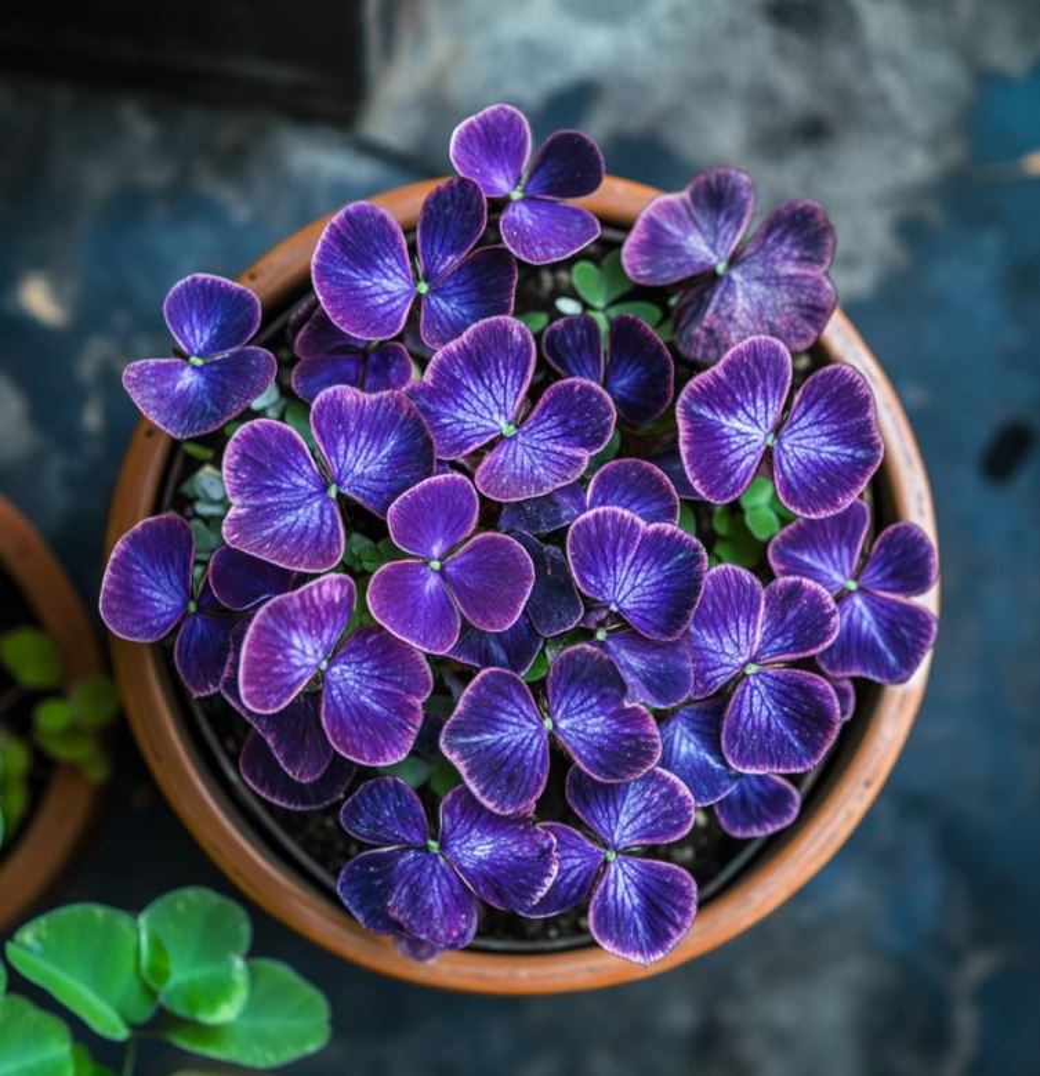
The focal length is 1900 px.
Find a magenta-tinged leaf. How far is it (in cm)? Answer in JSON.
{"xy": [732, 416], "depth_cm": 44.5}
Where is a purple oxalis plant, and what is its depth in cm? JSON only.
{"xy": [529, 540], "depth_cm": 44.6}
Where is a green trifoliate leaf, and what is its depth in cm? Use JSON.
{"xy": [261, 1022], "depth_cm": 49.5}
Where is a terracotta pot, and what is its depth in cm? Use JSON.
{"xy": [578, 964], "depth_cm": 50.9}
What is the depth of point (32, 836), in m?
0.60
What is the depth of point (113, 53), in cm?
67.4
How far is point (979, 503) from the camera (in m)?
0.69
